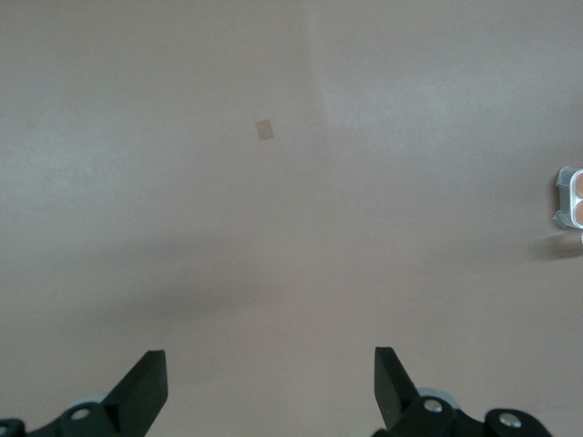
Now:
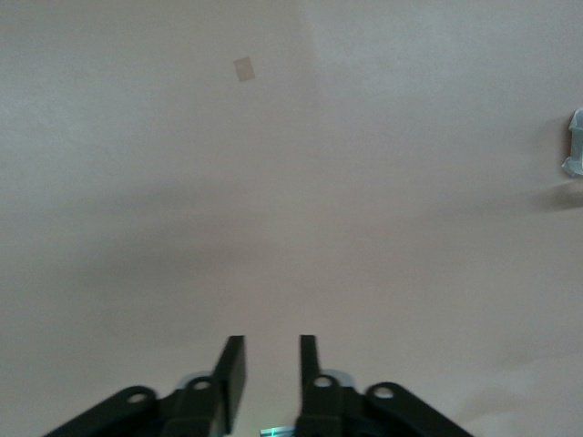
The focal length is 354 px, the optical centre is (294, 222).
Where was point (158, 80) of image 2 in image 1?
[190, 138]
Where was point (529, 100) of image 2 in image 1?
[518, 159]
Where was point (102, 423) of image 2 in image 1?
on the gripper
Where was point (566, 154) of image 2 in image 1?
[555, 207]
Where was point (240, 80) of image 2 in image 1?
[261, 139]
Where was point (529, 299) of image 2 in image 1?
[533, 346]
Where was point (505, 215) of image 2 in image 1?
[503, 263]
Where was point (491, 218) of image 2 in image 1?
[490, 265]
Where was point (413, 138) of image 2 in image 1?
[414, 191]
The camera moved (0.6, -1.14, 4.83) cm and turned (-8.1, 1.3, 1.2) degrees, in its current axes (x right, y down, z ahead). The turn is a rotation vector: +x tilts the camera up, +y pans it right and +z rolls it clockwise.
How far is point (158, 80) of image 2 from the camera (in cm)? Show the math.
Same point in image 1: (190, 138)
Lens distortion: small
Corrected for the turn = (190, 138) rotated by (8.1, -1.3, -1.2) degrees = (174, 85)
Disparity in x = 174 - 158 = 16 px
Pixels from centre = 174 - 294 = -120 px
Depth = (focal length · move right - pixels from centre · move ahead) / disparity = (354 · 0.6 - (-120) · 4.83) / 16 = (212.4 - (-579.6)) / 16 = 792 / 16 = 49.5 cm
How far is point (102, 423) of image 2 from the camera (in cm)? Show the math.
Same point in image 1: it moves with the camera, so can't triangulate
Depth by eye ≈ 9.7 cm
